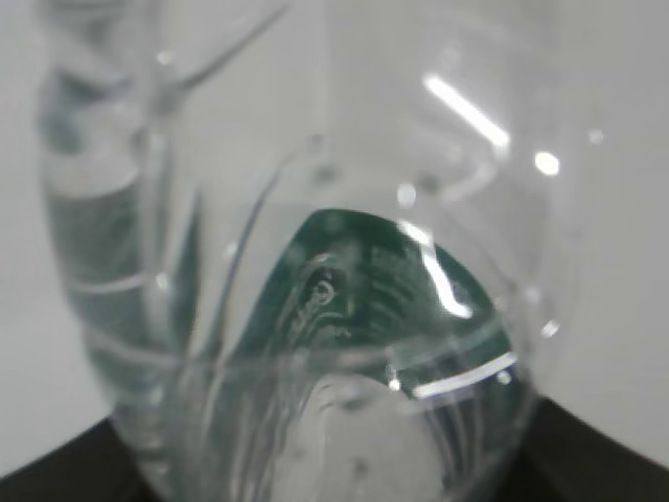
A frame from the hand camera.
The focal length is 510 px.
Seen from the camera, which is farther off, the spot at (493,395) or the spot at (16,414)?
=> The spot at (16,414).
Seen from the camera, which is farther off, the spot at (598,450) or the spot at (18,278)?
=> The spot at (18,278).
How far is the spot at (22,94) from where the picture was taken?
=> 275 millimeters.
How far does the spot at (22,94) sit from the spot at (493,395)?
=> 288 millimeters.
